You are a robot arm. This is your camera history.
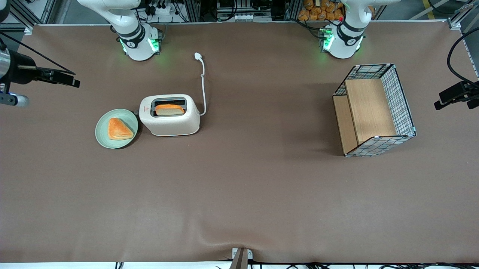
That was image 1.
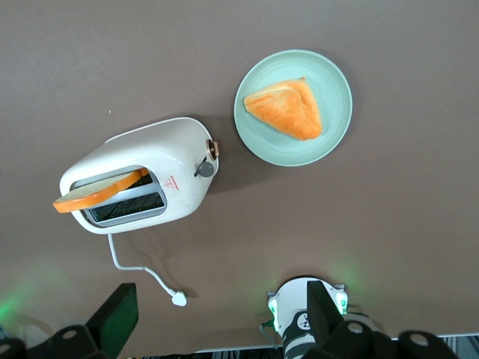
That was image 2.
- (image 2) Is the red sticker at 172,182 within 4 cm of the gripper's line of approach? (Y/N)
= N.
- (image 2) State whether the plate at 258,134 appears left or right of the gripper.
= right
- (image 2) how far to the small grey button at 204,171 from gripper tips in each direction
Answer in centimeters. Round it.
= left by 5, up by 3 and forward by 28
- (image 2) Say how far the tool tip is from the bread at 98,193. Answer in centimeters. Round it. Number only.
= 28
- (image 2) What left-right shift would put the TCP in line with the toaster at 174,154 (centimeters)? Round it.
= left by 9
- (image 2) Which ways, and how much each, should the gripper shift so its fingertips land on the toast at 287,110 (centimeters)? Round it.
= right by 8, up by 13 and forward by 33
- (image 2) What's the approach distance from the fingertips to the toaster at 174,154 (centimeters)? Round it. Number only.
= 26
